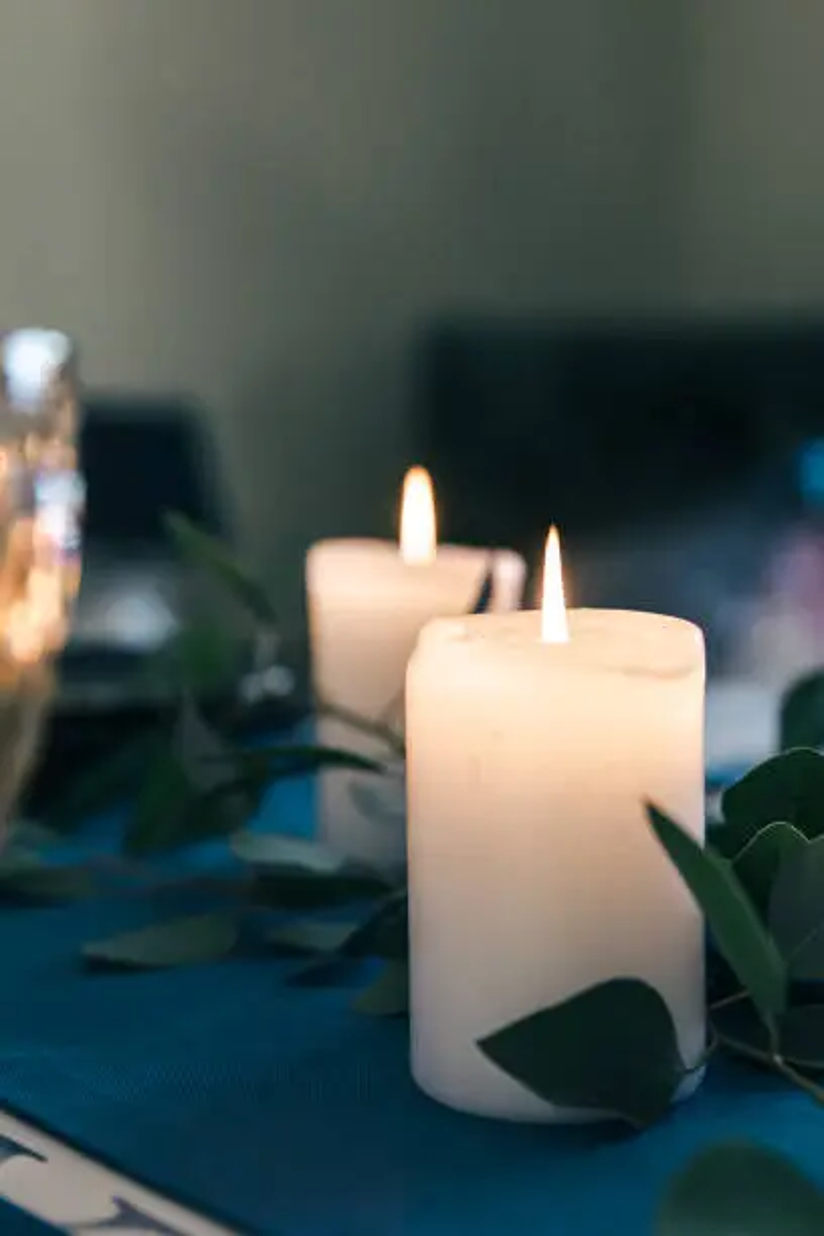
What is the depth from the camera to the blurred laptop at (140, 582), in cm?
149.2
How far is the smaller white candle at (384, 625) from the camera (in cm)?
93.8
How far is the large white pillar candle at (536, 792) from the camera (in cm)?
74.1
